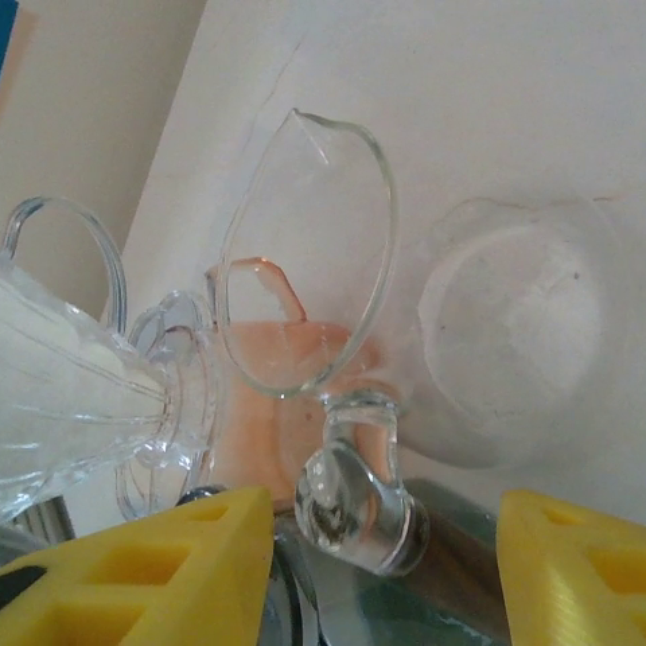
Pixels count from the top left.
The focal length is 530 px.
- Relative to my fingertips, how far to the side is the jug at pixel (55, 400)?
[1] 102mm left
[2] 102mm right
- 1
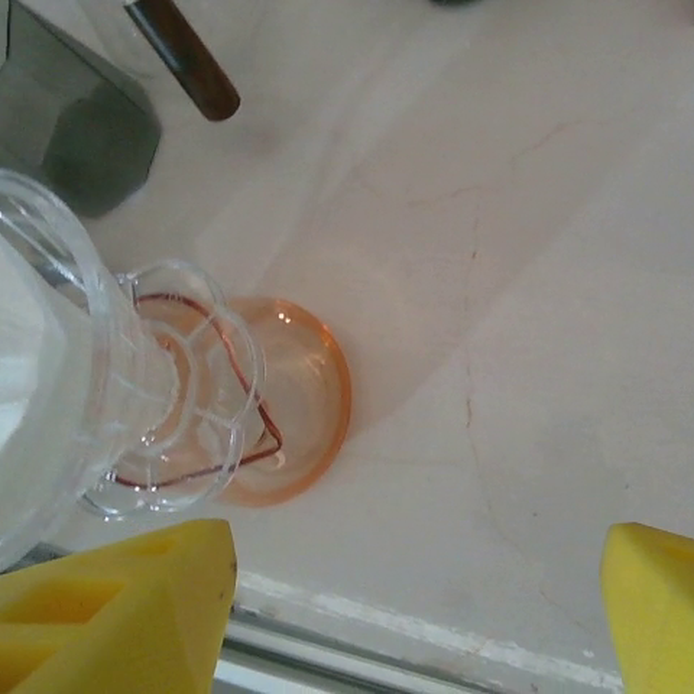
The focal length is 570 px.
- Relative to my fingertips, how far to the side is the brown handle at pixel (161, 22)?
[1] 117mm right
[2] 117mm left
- 2
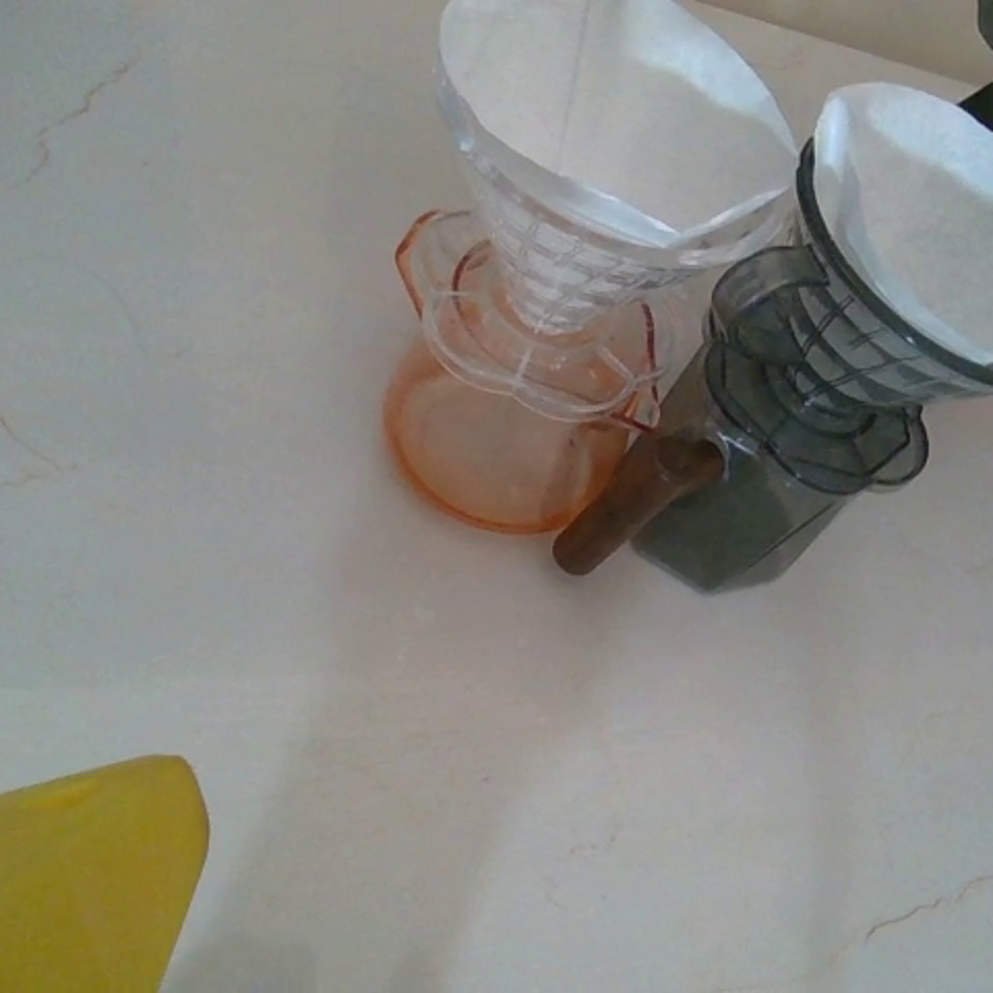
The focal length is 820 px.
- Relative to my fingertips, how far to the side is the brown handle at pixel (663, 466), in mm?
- 18mm right.
